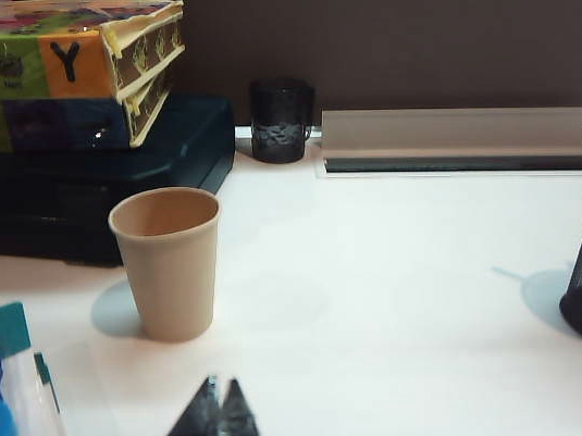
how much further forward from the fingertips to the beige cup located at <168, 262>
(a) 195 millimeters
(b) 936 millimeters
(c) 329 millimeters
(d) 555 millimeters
a
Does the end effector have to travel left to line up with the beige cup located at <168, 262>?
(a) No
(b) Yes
b
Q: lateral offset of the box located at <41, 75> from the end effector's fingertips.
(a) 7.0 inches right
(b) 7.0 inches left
b
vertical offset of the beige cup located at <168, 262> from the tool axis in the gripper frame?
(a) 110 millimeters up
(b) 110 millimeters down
b
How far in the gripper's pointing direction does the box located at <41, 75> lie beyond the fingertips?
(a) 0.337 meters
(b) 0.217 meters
a
